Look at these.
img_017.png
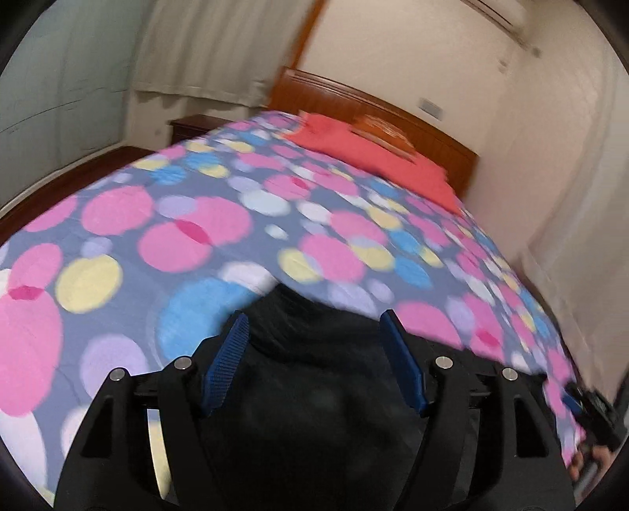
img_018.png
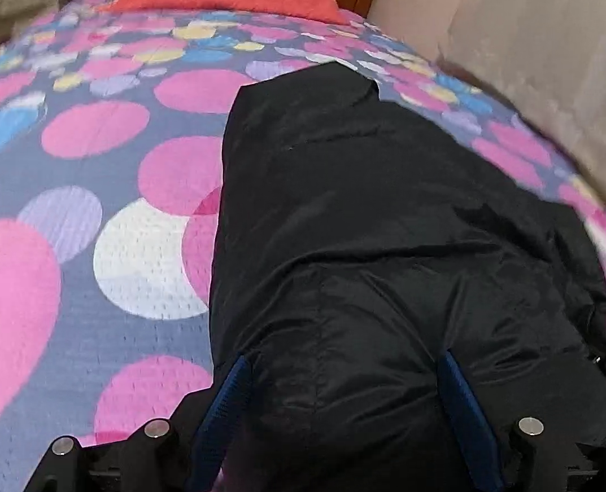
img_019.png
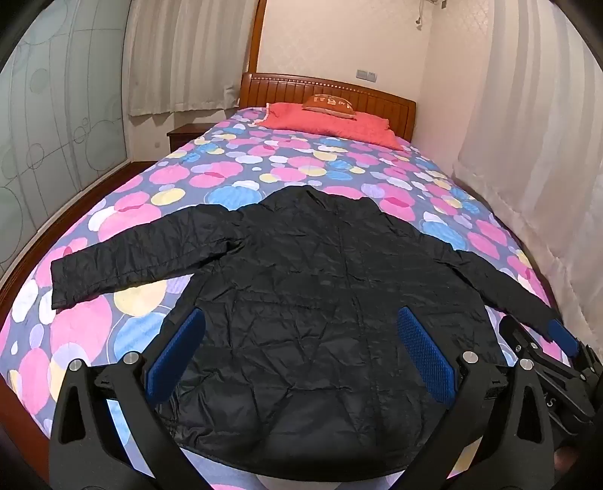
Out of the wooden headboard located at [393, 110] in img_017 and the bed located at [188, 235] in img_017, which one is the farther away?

I'd go with the wooden headboard.

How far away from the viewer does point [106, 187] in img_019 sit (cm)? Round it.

Somewhere near 157 centimeters.

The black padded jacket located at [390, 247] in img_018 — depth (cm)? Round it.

14 centimeters.

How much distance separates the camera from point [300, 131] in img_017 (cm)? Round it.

114 centimeters, roughly.

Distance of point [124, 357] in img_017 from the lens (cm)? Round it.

It's 16 centimeters away.

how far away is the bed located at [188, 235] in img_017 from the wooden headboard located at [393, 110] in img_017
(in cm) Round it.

144 centimeters or so.

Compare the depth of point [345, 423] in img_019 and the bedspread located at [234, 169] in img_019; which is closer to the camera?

Point [345, 423] in img_019 is closest.

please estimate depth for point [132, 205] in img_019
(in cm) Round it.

Roughly 49 centimeters from the viewpoint.

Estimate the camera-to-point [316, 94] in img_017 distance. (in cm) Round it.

It's 125 centimeters away.

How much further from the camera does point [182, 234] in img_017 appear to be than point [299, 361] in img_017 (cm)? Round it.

About 8 centimeters further away.

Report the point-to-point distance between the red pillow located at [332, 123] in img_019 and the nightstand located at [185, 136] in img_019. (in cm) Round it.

Approximately 112 centimeters.

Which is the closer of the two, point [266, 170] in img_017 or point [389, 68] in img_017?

Point [266, 170] in img_017 is nearer.

